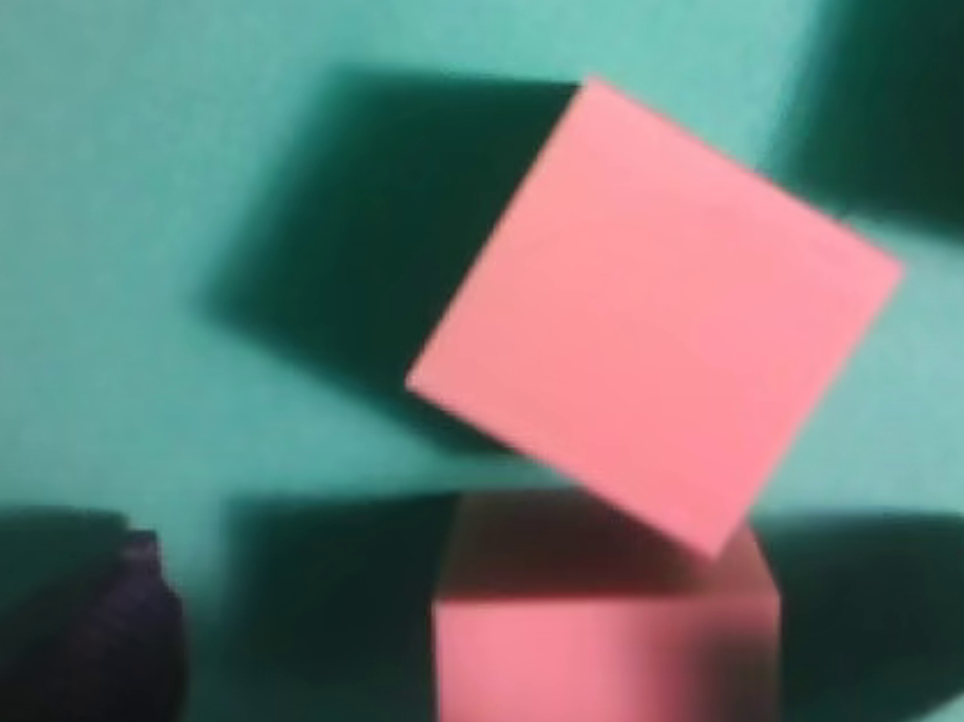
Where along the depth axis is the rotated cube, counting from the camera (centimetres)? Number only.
9.5
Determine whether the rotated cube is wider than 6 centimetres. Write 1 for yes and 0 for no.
0
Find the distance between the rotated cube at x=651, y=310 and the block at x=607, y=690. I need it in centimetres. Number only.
3.4
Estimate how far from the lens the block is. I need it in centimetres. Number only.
9.9
